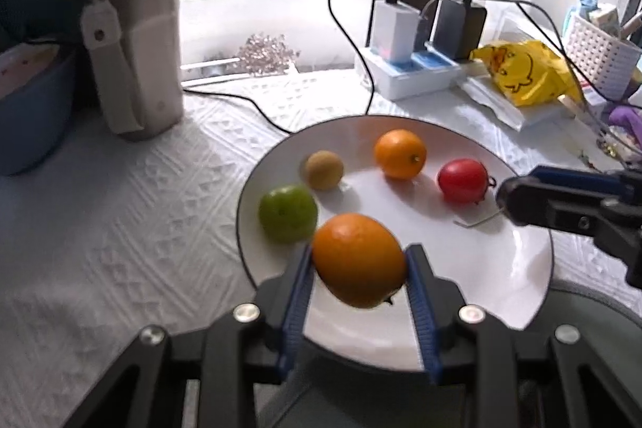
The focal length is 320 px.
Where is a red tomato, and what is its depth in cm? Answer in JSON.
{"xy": [462, 181], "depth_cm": 19.5}
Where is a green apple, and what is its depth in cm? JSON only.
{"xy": [288, 214], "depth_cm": 15.9}
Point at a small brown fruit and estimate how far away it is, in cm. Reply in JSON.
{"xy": [324, 170], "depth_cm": 19.6}
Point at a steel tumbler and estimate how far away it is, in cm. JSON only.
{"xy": [140, 33], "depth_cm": 16.9}
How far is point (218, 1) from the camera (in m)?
1.377
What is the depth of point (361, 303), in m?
0.107
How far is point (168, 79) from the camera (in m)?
0.215
